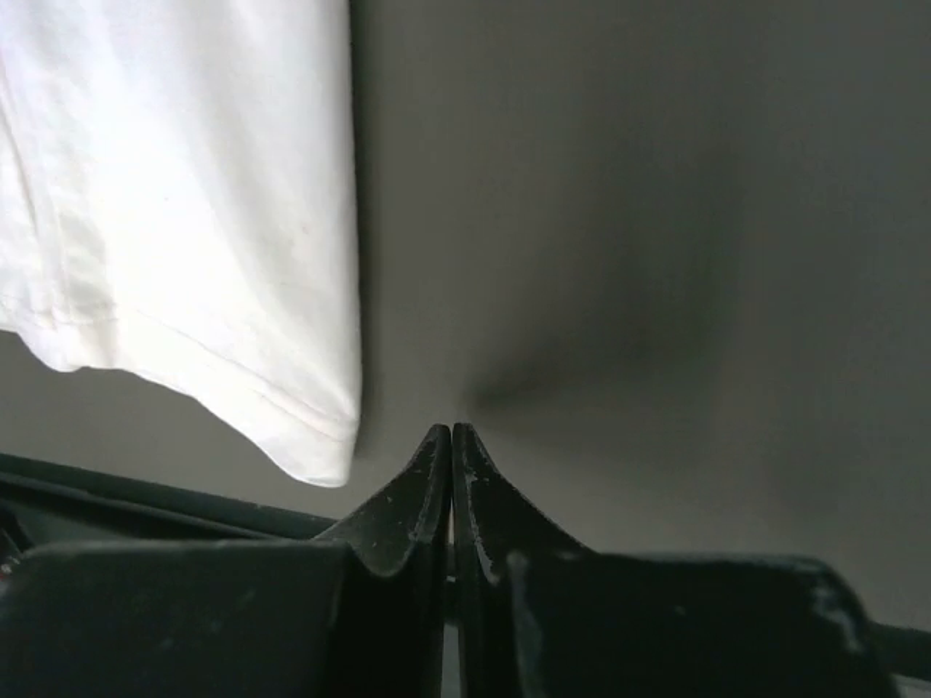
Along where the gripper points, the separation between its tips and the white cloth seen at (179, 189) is 5.6 cm.
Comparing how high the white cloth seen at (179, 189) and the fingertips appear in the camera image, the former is higher.
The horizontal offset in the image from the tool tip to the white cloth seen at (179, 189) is 7.6 cm to the left.
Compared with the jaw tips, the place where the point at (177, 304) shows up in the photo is higher.
